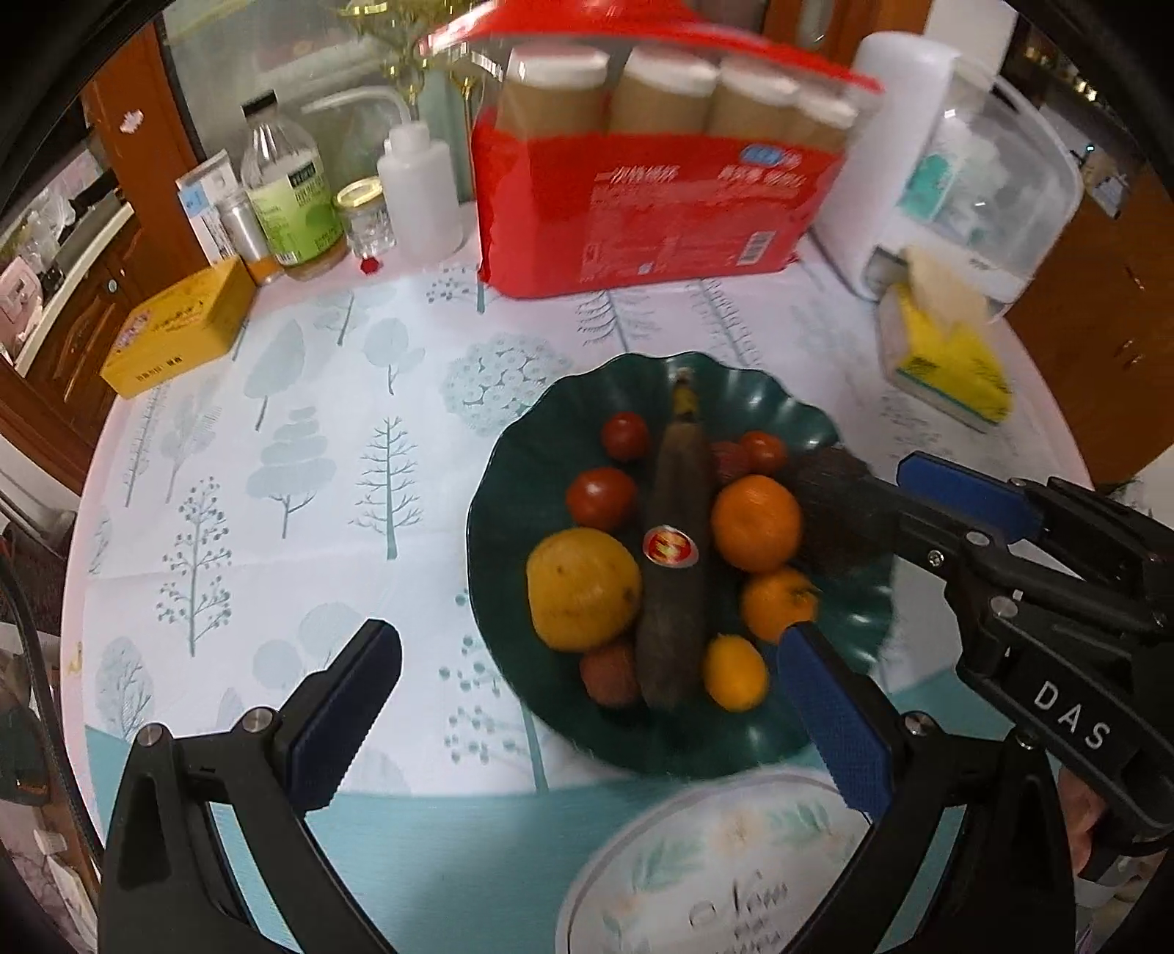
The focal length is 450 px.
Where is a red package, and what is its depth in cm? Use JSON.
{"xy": [593, 210], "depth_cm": 24.6}
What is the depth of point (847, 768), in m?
0.064
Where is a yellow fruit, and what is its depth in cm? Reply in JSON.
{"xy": [580, 574], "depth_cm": 18.7}
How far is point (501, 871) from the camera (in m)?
0.170
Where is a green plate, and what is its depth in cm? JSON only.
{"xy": [552, 442], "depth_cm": 25.2}
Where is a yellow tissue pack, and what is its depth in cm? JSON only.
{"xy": [943, 362], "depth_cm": 26.9}
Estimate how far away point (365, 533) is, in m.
0.243
